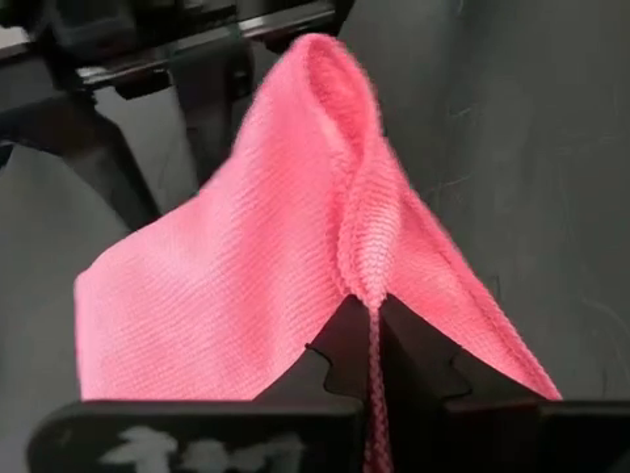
Need the farther of the point at (x=351, y=87) and the point at (x=49, y=334) from the camera. Of the point at (x=351, y=87) and the point at (x=49, y=334), the one farther from the camera is the point at (x=49, y=334).
Not the pixel distance, the real one: how far is the point at (x=137, y=196) from the point at (x=588, y=296), in millimeters? Taking depth into account, the point at (x=137, y=196) and the point at (x=588, y=296) are 159 millimetres apart.
How far from the camera would you say the point at (x=3, y=114) is, in millimeters? Relative to the camera, the point at (x=3, y=114) sits at a depth of 140 millimetres.
How far is the point at (x=290, y=308) from me, looking through this camera, in millimeters? The picture puts the point at (x=290, y=308) at a depth of 119 millimetres.
